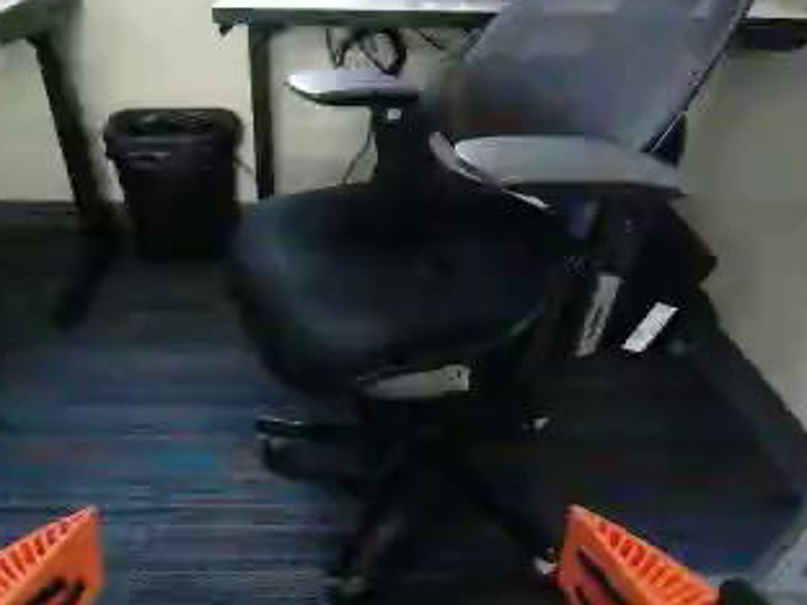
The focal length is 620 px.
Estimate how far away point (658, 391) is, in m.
1.510
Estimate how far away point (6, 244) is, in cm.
200.3
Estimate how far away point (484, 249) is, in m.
0.910
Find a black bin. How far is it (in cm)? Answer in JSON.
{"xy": [172, 153], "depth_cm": 172.3}
